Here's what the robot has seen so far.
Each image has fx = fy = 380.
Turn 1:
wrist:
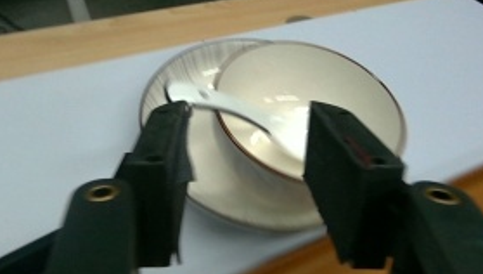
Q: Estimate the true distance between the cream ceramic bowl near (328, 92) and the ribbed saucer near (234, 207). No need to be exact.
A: I'd say 10 cm.
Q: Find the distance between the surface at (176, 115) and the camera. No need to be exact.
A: Depth: 10 cm.
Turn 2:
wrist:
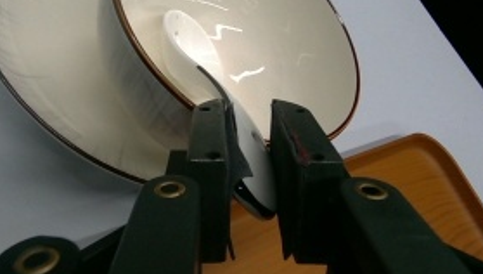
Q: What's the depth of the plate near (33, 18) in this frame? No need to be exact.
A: It's about 16 cm away.
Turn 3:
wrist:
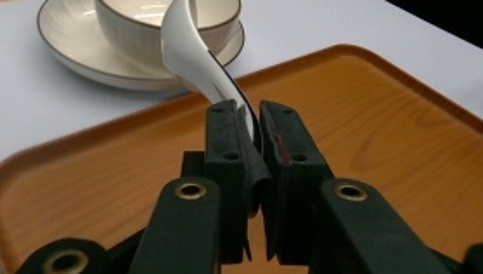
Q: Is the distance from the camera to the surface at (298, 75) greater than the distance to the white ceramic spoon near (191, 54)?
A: Yep.
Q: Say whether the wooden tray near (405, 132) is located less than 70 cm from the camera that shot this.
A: Yep.
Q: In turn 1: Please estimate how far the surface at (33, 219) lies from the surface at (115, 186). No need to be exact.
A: 19 cm
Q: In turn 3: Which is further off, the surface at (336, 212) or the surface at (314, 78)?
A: Probably the surface at (314, 78).
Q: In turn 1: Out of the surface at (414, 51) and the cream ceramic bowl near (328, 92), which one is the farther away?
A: The farther one is the surface at (414, 51).
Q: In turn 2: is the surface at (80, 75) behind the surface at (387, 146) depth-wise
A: Nope.
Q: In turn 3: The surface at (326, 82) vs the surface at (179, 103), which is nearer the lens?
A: Should be the surface at (179, 103).
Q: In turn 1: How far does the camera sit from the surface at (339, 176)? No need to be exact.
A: 9 cm.
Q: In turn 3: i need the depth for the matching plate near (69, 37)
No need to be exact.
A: It's about 32 cm away.
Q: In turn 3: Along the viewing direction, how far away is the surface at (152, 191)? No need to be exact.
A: Roughly 23 cm from the viewpoint.
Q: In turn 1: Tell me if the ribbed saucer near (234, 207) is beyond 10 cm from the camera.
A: Yep.
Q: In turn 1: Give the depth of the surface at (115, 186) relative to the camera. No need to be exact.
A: Around 7 cm.
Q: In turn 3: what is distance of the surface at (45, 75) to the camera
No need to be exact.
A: Maybe 29 cm.
